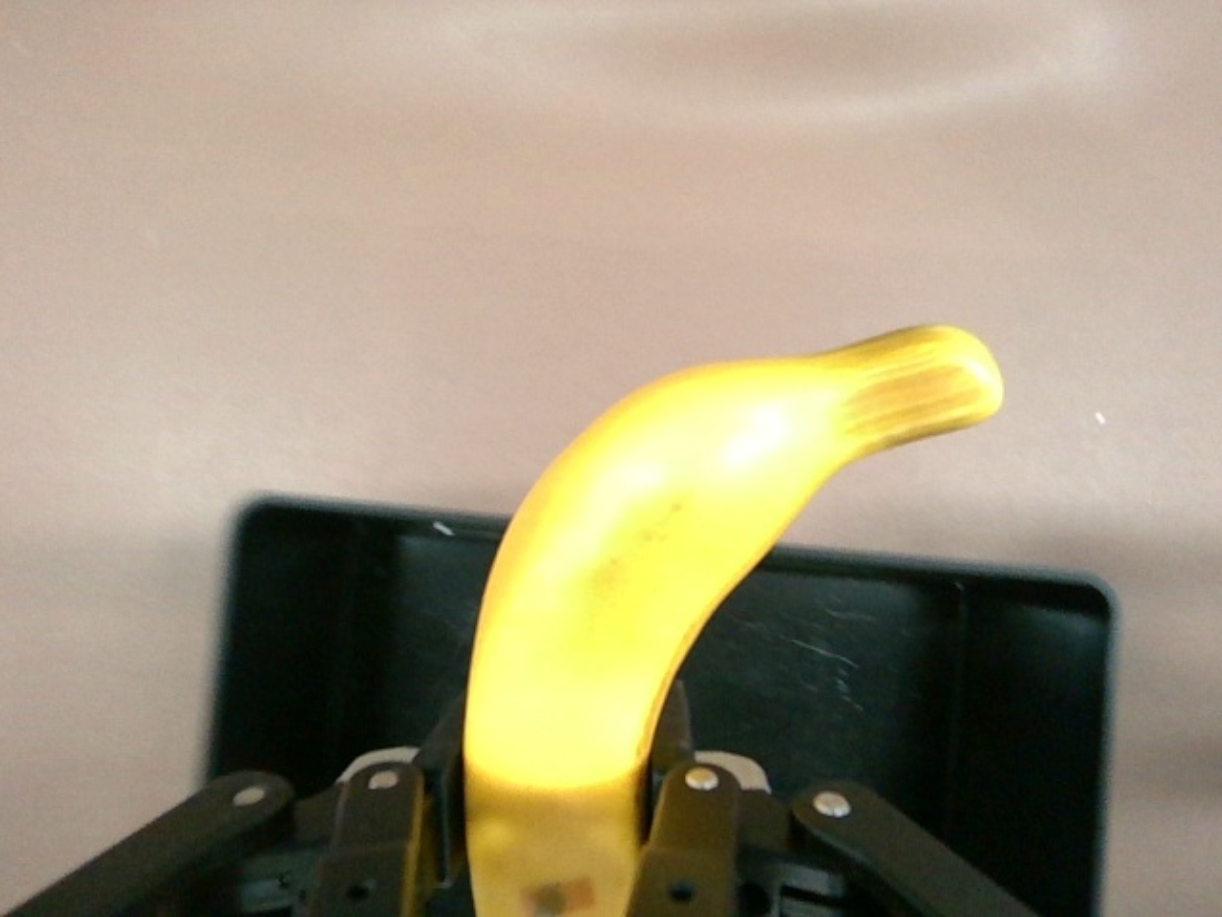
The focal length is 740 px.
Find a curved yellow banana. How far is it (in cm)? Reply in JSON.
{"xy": [684, 482], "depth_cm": 11.7}
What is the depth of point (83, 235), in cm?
37.6
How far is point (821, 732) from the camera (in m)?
0.35
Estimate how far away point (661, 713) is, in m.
0.14
